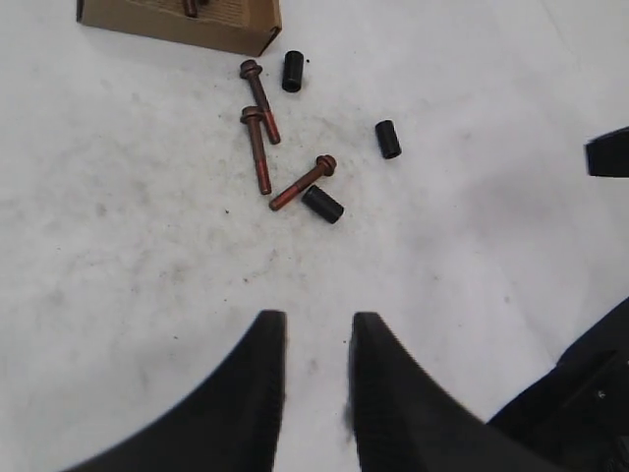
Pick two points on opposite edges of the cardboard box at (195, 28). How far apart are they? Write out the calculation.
Real size: about 13.7 cm
Edges: (103, 28), (280, 28)
Apparent size = 280 - 103 = 177 px
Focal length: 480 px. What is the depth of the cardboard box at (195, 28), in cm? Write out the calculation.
Depth = focal length * real size / apparent size = 480 * 13.7 / 177 = 37.2 cm
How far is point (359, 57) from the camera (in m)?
0.502
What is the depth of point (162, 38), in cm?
39.5
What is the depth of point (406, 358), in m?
0.091
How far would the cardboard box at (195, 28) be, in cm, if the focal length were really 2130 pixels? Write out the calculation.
Depth = focal length * real size / apparent size = 2130 * 13.7 / 177 = 164.9 cm
